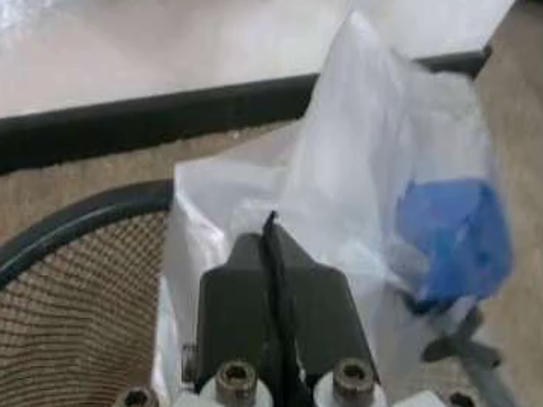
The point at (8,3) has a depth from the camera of 24 centimeters.
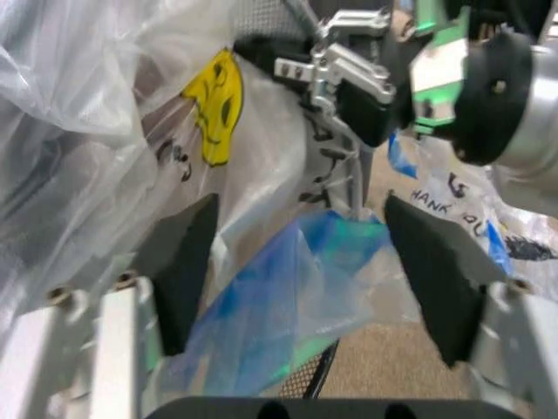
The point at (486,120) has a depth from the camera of 19 centimeters.
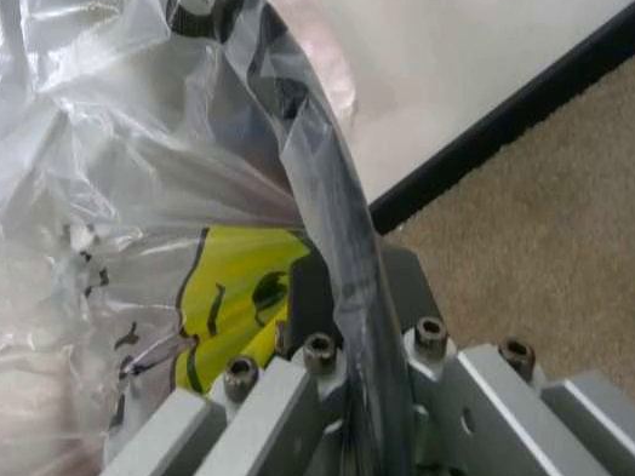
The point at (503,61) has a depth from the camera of 45 centimeters.
